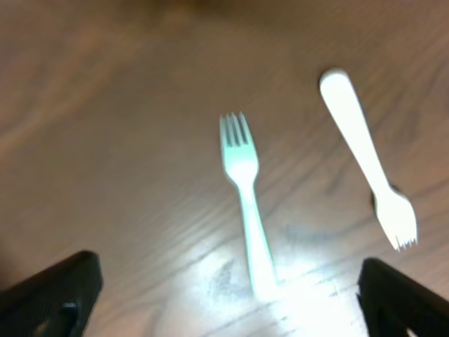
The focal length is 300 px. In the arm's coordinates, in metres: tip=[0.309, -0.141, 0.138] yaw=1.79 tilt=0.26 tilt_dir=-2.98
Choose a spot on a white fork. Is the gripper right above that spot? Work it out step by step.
White fork: at (239, 154)
Going straight down, the gripper lands at: (225, 178)
Error right in the image ≈ 0.012 m
Error up in the image ≈ 0.020 m
Image right, in the arm's axes = (cos(yaw), sin(yaw)) = (cos(1.79), sin(1.79)) = (-0.217, 0.976)
Image up, in the arm's axes = (-sin(yaw), cos(yaw)) = (-0.976, -0.217)
Move = error right * image right + error up * image up = 0.012 * (-0.217, 0.976) + 0.020 * (-0.976, -0.217) = (-0.022, 0.007) m
Goal = tip + move = (0.309, -0.141) + (-0.022, 0.007) = (0.287, -0.134) m
Length of the move = sqrt((-0.022)^2 + 0.007^2) = 0.023 m
Lined up (within 0.02 m)? 0.023 >= 0.02, so no
